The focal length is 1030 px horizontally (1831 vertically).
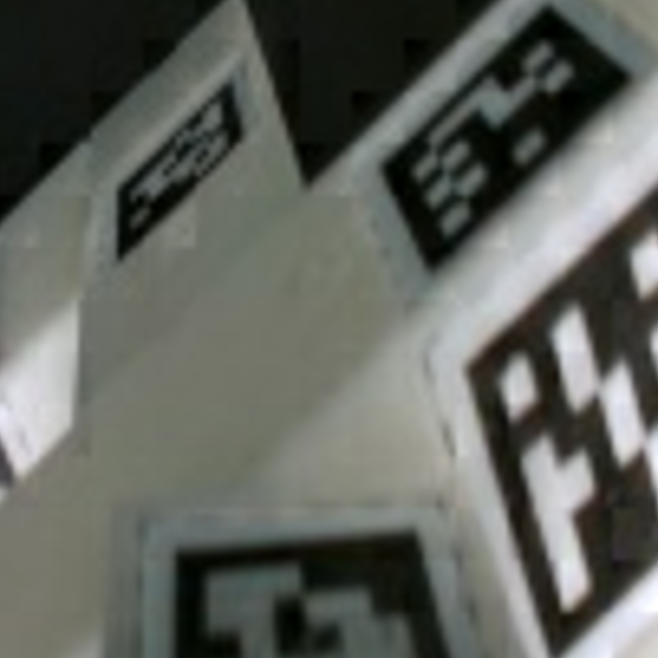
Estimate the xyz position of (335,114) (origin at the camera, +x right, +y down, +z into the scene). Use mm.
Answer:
(1, -22, 186)

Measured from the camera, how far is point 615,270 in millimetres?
96

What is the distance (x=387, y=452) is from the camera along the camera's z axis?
0.295ft

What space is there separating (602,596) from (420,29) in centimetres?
9.8

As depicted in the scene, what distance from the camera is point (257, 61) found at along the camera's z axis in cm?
14.9

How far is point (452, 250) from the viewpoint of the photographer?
9.4cm

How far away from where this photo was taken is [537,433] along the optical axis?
9.7 centimetres

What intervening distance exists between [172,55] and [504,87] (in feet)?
0.279

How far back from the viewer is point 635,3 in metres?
0.102

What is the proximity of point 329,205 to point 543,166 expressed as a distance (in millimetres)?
20

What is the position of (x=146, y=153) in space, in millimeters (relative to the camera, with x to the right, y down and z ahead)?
(-27, -15, 151)

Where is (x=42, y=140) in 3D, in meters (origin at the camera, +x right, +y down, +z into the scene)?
(-0.050, -0.019, 0.178)

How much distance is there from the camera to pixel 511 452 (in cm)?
9.6

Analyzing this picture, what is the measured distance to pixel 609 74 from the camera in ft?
0.323

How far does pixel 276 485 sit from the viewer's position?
0.291 ft
